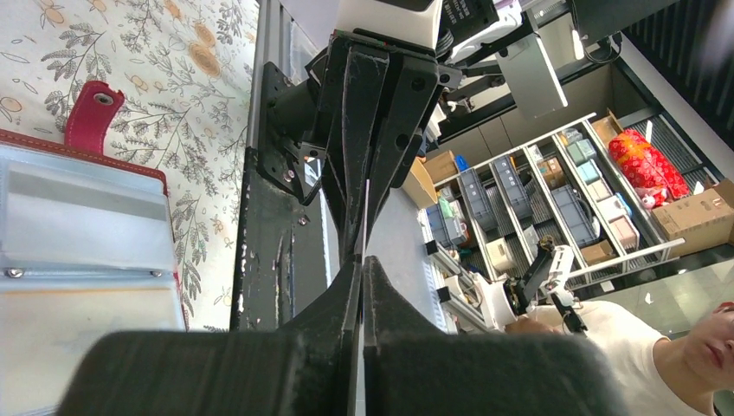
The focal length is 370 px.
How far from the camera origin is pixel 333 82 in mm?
216

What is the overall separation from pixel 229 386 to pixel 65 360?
0.674 ft

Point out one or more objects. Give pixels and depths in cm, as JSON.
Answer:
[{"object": "card holder", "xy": [78, 225], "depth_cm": 20.4}]

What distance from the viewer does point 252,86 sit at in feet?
1.490

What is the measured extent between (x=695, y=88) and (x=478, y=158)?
2.087m

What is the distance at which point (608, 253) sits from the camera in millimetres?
3166

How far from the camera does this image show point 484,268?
378.5cm

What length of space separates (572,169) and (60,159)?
13.126 feet

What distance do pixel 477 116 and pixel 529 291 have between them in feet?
12.168

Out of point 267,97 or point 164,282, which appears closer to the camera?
point 164,282

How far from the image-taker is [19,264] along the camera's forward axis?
0.575 ft

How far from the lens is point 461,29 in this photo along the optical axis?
26.8 cm

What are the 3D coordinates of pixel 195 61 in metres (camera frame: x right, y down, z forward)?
(-0.176, -0.153, 0.375)

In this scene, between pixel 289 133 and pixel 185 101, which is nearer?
pixel 185 101

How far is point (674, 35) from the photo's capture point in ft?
11.515

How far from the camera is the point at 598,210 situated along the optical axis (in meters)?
3.291

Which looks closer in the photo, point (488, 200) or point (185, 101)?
point (185, 101)

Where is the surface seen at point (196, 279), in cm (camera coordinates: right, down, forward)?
(-12.7, 4.9, 27.1)
